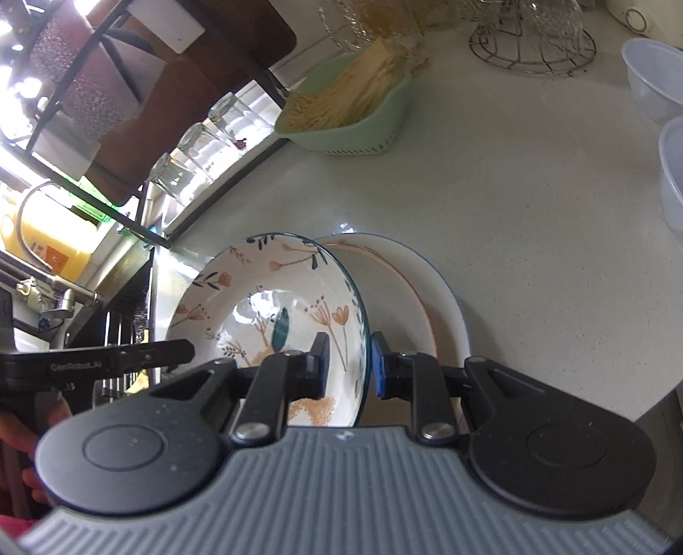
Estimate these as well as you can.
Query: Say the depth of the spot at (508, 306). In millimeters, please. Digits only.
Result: 192
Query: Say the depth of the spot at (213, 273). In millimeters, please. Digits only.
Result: 217
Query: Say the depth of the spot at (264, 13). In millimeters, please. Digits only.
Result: 314
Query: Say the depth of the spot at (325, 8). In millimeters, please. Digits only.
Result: 367
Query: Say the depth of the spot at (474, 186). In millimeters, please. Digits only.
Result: 241
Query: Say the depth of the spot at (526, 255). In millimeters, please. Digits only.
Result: 198
